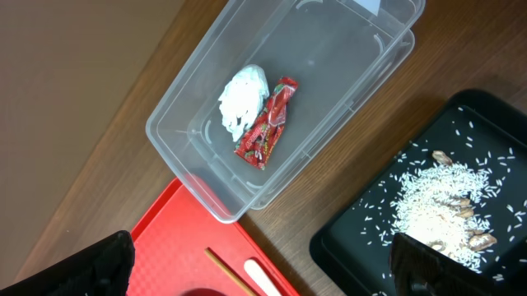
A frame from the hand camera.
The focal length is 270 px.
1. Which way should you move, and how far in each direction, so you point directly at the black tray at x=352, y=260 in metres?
You'd go 0.120 metres right and 0.213 metres down.
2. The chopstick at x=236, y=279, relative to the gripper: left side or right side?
For the chopstick at x=236, y=279, it's left.
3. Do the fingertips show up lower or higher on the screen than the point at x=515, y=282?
In the image, the fingertips appear higher than the point at x=515, y=282.
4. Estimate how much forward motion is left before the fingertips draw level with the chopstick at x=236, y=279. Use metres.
Still 0.217 metres.
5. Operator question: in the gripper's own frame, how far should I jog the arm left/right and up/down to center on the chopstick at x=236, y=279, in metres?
Move 0.039 metres left and 0.287 metres down.
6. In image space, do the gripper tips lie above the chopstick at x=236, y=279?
Yes.
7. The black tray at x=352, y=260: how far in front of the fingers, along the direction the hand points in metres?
Roughly 0.189 metres ahead of the tips.
